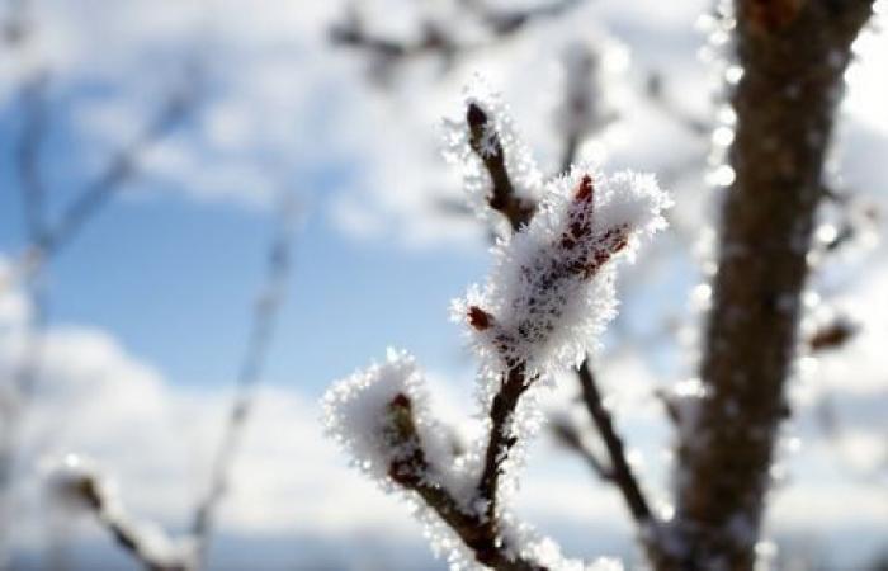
estimated depth of the frost-covered twig located at column 523, row 216 - 215 millimeters
